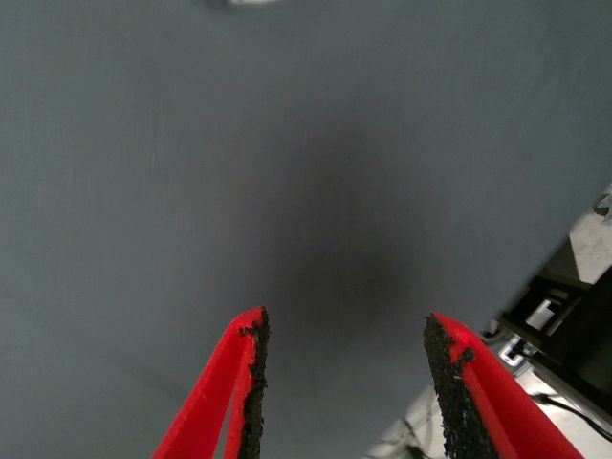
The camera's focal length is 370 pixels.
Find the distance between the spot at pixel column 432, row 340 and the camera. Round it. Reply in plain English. The camera is separated from the spot at pixel column 432, row 340 by 0.09m.
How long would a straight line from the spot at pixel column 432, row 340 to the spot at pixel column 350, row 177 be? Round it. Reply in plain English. The distance separating the spot at pixel column 432, row 340 and the spot at pixel column 350, row 177 is roughly 0.12m.
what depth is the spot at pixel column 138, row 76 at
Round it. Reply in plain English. The depth of the spot at pixel column 138, row 76 is 0.17m.
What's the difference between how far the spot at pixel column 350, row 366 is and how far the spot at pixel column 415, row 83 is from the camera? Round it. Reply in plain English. Along the optical axis, the spot at pixel column 350, row 366 lies beyond the spot at pixel column 415, row 83 by 0.03m.
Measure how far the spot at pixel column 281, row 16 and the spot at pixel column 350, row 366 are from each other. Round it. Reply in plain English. The 3D distance between the spot at pixel column 281, row 16 and the spot at pixel column 350, row 366 comes to 0.19m.
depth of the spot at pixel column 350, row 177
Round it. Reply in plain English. The spot at pixel column 350, row 177 sits 0.20m from the camera.
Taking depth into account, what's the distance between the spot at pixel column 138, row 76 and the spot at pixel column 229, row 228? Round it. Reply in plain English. The distance from the spot at pixel column 138, row 76 to the spot at pixel column 229, row 228 is 0.08m.
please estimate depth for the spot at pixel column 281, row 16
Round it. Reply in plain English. Measured from the camera, the spot at pixel column 281, row 16 is 0.17m away.
